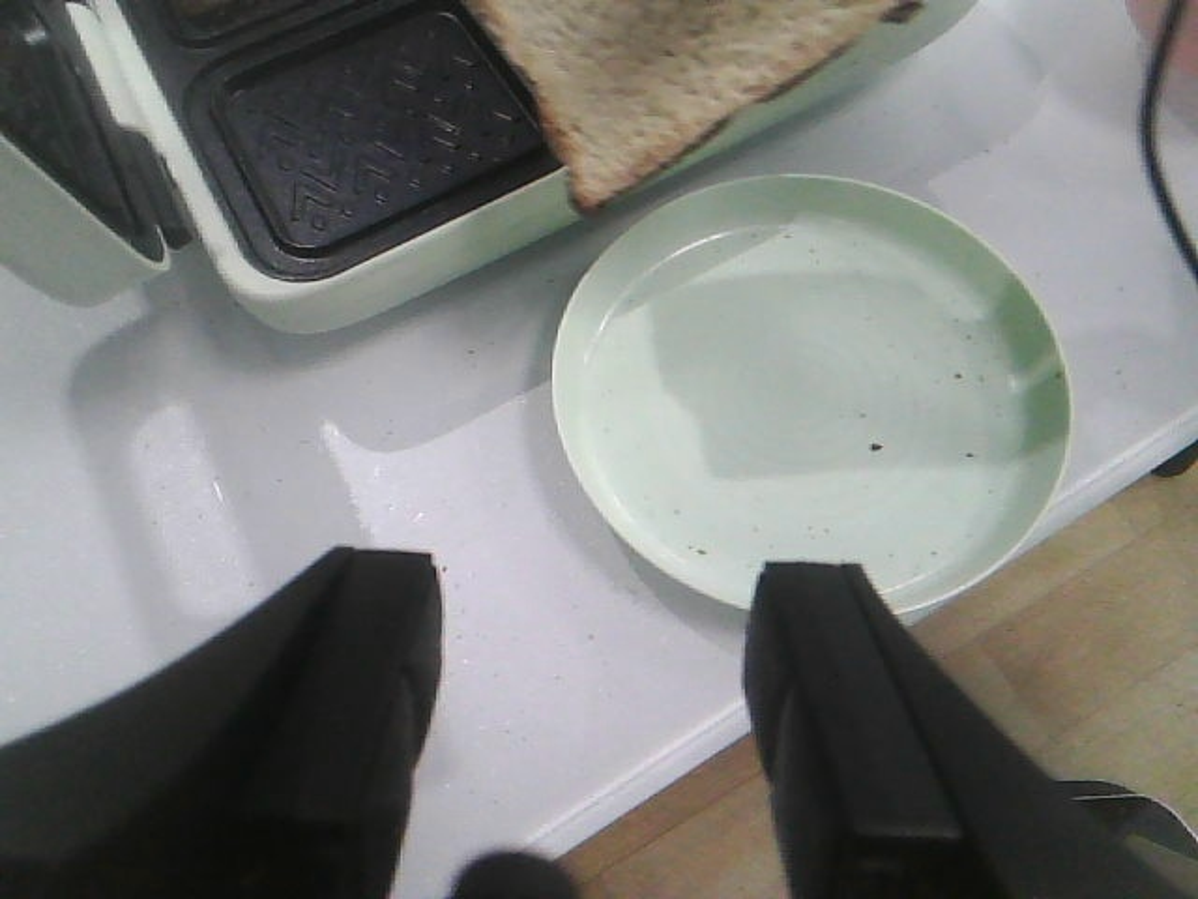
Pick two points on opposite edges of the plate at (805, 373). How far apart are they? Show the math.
True size ~ 18.4 cm
Edge pixels: (552, 383), (1067, 401)
Size in pixels = sqrt((1067 - 552)**2 + (401 - 383)**2) = 515 px
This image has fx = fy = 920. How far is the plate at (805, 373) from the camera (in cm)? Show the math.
Distance = focal length * true size / size in pixels = 920 * 18.4 / 515 = 32.9 cm
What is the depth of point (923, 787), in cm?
7.6
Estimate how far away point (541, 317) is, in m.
0.38
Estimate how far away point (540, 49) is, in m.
0.28
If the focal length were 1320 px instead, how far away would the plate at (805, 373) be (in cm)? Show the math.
Distance = focal length * true size / size in pixels = 1320 * 18.4 / 515 = 47.2 cm
